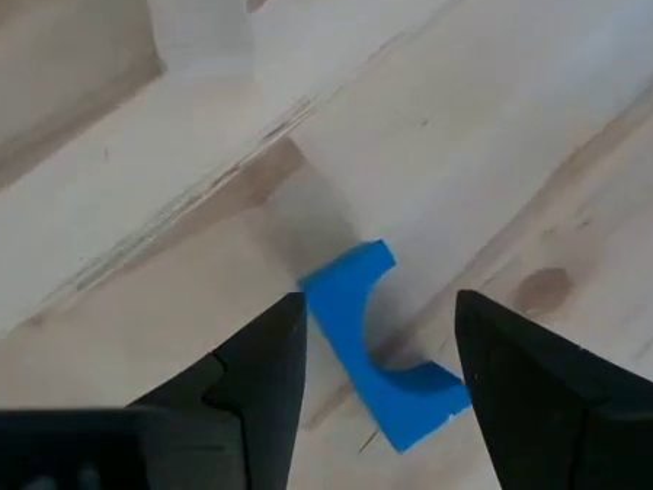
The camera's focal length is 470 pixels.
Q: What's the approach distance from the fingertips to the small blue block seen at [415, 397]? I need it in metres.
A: Something like 0.029 metres.
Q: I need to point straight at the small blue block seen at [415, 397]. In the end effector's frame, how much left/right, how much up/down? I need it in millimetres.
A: It's 13 millimetres to the right and 50 millimetres down in the gripper's frame.
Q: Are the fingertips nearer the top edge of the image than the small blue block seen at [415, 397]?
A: Yes.
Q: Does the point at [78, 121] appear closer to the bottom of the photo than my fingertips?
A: No.
